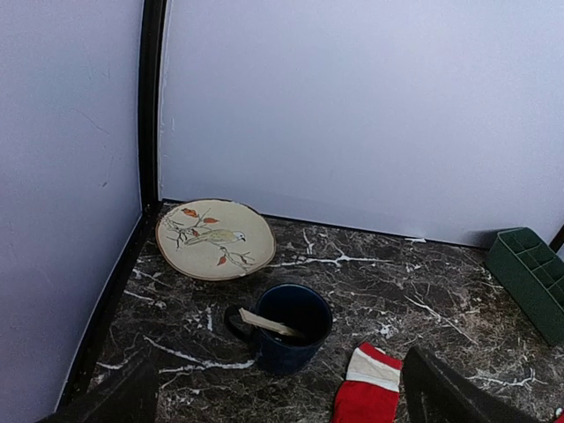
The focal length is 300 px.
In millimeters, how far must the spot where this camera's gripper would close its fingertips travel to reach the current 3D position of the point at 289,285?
270

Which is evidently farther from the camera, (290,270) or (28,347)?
(290,270)

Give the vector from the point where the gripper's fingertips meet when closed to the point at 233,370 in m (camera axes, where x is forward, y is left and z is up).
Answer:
(0.245, 0.052, -0.142)

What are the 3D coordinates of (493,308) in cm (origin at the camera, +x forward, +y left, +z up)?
(49.3, -45.4, -19.9)

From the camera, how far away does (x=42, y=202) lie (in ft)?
0.802

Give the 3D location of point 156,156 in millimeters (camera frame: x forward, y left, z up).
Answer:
(542, 226, 107)

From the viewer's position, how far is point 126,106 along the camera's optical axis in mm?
410

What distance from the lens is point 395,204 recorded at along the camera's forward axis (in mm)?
616

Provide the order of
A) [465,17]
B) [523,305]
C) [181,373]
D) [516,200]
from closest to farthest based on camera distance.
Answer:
[181,373] → [465,17] → [523,305] → [516,200]

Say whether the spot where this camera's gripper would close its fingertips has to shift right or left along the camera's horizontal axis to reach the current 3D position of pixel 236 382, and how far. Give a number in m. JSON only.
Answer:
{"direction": "left", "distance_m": 0.048}

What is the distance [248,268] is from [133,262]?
0.185m

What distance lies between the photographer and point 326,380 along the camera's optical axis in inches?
13.57

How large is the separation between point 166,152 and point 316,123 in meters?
0.286

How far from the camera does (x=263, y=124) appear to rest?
0.517 meters

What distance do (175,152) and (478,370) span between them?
666 mm

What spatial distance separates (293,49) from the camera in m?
0.441

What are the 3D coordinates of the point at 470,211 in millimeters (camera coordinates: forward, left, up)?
(629, -473, 2)

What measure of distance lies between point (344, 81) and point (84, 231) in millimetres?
461

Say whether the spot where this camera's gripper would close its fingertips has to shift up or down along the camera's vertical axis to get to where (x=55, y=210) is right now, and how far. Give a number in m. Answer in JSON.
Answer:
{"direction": "up", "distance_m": 0.055}

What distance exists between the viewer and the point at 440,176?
1.887ft

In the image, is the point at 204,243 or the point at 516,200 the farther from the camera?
the point at 516,200

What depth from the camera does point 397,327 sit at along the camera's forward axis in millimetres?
432

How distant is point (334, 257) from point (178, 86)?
0.411 m

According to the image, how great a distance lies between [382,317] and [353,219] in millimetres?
245

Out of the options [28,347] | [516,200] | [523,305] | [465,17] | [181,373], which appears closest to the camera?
[28,347]

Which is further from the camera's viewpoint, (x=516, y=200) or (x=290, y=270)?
(x=516, y=200)

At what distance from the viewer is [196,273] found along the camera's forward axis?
0.432 m
